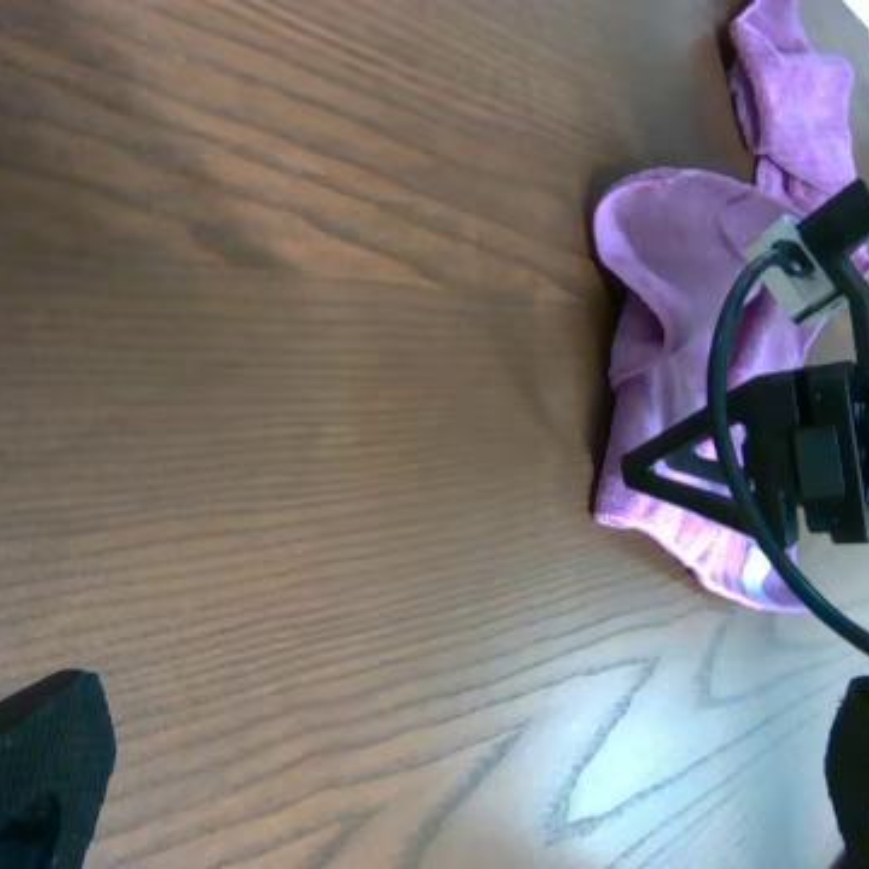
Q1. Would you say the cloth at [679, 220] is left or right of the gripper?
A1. right

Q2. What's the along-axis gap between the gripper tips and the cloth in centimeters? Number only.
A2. 33.3

